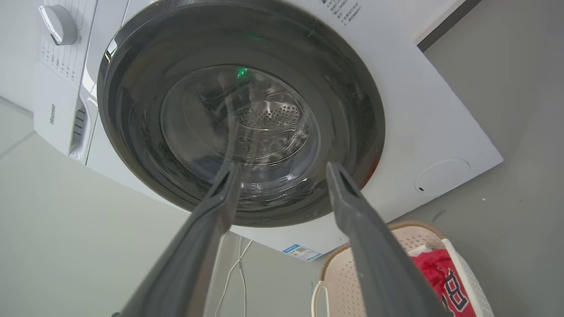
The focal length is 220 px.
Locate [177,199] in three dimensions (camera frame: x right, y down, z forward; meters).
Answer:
(-0.242, 0.102, 0.515)

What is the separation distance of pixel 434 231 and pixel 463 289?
0.101m

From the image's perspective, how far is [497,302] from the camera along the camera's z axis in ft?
1.237

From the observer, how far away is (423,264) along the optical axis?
420mm

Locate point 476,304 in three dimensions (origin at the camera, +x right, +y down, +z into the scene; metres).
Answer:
(0.289, 0.220, 0.306)

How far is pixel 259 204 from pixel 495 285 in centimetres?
49.9

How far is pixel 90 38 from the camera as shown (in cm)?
34.2

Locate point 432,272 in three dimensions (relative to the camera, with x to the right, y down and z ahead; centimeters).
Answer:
(29.2, 22.5, 41.0)

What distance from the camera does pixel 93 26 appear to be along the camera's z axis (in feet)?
1.084

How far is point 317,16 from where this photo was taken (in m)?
0.304

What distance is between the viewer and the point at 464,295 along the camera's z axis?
1.168ft

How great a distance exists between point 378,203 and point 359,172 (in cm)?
18.9

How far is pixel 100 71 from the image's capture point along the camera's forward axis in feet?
1.064

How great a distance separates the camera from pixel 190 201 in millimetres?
525

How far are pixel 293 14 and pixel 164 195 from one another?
1.495 ft

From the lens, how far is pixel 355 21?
309 millimetres
